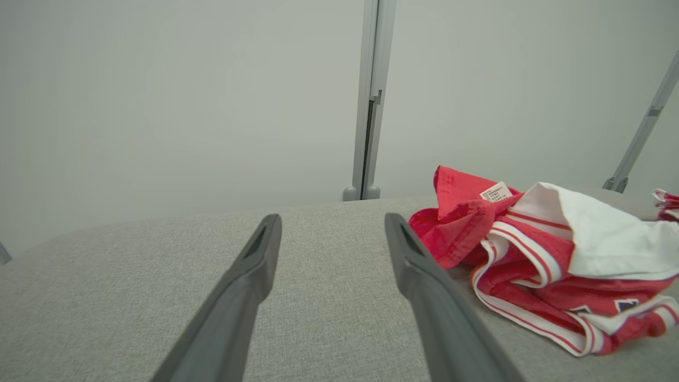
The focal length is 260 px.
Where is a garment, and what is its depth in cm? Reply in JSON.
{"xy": [541, 255], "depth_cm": 19.5}
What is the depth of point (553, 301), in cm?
21.5
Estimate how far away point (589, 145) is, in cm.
86.6
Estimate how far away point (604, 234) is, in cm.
20.4
